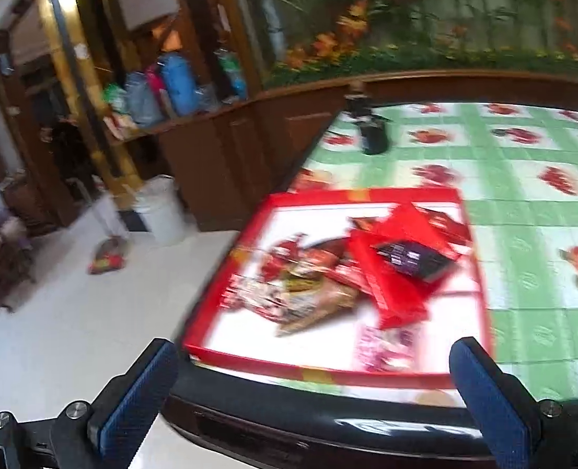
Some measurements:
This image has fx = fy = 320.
So how far away from us is the spot at (474, 442) in this picture? No need to be exact.
=> 16 centimetres
Need depth of the spot at (247, 250) from the camera. No need to be exact.
=> 38 centimetres
Along the viewing direction, how far away is the spot at (293, 153)? No need to be exact.
=> 166 centimetres
What is the depth value of the spot at (351, 280)? No need to be exact.
=> 27 centimetres
